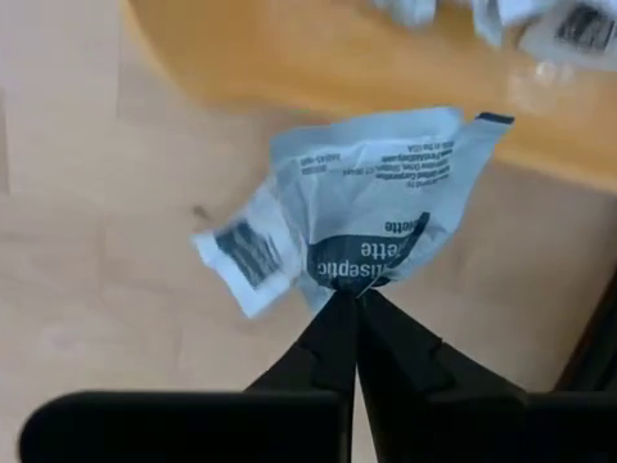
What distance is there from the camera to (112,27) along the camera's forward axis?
0.17m

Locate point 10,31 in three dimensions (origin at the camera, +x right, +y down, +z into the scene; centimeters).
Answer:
(-12.6, -8.5, 17.6)

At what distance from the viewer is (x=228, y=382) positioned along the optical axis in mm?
228

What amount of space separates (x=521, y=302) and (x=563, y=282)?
21 millimetres

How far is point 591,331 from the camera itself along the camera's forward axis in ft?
0.65

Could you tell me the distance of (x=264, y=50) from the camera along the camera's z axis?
6.50 inches

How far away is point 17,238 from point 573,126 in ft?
0.86

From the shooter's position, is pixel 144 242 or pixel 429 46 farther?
pixel 144 242

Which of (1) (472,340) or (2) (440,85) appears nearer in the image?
(2) (440,85)

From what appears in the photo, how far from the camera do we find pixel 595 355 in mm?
192

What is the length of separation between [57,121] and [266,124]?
0.10 meters

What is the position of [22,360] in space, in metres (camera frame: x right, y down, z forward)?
(-0.163, 0.074, 0.236)

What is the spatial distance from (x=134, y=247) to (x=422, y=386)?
180 mm

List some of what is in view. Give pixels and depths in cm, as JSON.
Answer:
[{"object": "antiseptic sachet", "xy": [347, 211], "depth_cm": 10.3}]

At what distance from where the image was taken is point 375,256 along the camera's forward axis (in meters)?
0.10

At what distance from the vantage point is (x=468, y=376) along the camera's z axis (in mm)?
61

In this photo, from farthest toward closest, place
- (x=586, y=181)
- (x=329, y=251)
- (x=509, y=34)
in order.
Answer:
1. (x=509, y=34)
2. (x=586, y=181)
3. (x=329, y=251)

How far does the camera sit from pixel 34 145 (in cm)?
19.2
